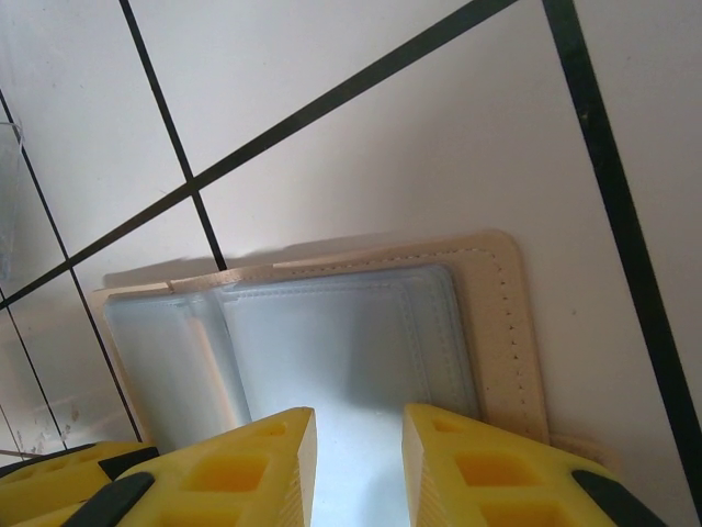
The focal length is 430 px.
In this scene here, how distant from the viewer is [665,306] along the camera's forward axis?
2.67 inches

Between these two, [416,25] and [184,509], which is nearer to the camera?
[184,509]

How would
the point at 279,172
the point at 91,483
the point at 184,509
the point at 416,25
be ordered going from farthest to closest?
1. the point at 91,483
2. the point at 279,172
3. the point at 416,25
4. the point at 184,509

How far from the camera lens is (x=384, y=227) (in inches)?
3.66

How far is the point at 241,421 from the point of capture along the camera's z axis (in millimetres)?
129

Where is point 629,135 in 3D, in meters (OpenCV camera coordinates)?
(0.042, -0.020, 0.065)

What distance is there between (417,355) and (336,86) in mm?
58

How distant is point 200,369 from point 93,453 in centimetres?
7.9

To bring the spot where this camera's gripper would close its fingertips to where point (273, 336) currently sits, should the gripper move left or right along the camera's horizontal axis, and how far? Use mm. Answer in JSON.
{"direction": "left", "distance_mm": 21}

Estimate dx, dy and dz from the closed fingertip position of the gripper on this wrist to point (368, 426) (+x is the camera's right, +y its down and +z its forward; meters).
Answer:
(0.002, 0.002, 0.007)

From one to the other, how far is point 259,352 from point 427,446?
0.186 ft

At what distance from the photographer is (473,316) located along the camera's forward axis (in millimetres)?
86

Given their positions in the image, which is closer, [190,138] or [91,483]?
[190,138]

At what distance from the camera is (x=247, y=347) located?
11.6cm

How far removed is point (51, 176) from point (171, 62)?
0.311 feet

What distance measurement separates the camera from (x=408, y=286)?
8.6cm

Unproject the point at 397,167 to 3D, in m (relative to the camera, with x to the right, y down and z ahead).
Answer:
(0.009, -0.020, 0.088)

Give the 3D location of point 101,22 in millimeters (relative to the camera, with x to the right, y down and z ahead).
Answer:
(-75, -74, 129)

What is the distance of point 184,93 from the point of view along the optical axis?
0.117m

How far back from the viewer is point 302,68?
0.309 ft

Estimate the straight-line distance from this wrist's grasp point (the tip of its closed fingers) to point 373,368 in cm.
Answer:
1.3

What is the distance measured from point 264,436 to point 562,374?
5.5 centimetres

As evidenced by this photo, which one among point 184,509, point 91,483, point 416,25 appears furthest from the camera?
point 91,483

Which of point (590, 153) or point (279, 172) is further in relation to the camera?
point (279, 172)

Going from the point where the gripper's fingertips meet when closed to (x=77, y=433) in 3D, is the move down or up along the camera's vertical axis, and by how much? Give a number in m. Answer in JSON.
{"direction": "down", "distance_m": 0.057}

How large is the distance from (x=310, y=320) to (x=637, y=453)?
0.224 ft

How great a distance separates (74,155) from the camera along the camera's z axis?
159 mm
